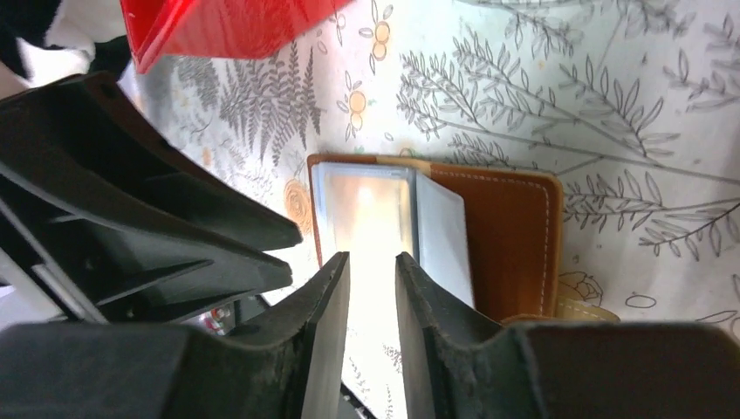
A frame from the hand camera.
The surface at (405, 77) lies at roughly 17 cm from the camera.
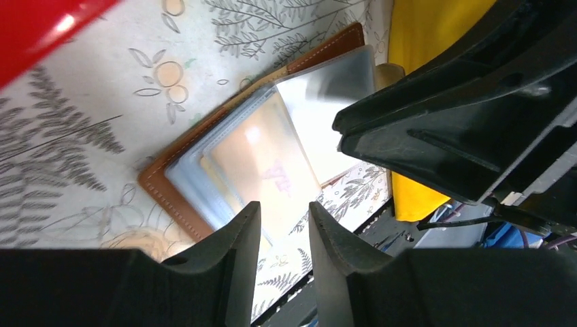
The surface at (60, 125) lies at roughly 11 cm from the camera.
